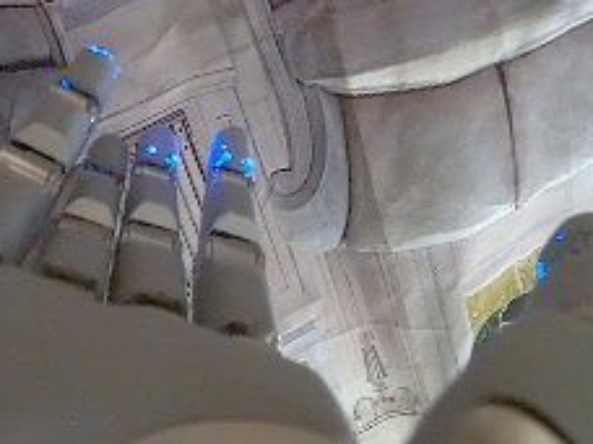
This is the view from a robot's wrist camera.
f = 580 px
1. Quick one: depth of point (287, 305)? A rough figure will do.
663 mm
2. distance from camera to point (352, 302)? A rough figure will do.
686 mm
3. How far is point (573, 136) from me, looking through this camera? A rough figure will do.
648 mm
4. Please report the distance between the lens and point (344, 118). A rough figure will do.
564 mm
